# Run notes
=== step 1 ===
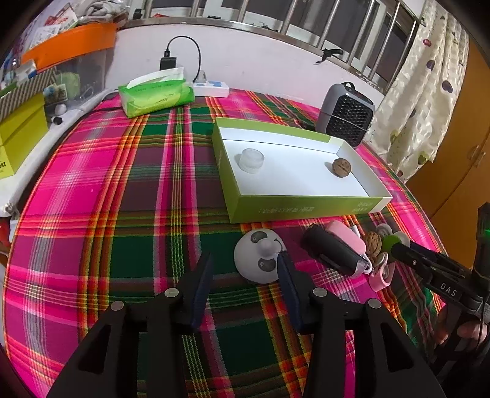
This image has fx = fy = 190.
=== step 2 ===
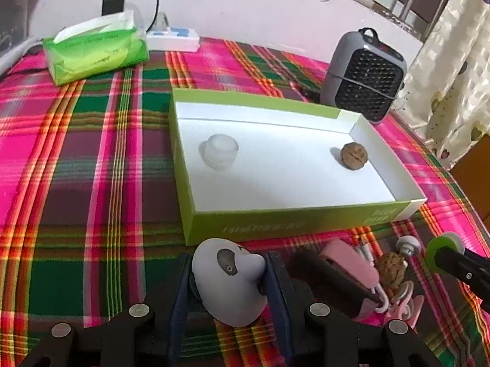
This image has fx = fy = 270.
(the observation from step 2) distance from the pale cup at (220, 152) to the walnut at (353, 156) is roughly 0.149 m
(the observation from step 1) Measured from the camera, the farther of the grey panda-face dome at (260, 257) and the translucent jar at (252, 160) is the translucent jar.
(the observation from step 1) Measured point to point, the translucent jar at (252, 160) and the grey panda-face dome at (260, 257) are 0.115 m apart.
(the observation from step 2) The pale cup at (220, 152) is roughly 0.030 m across.
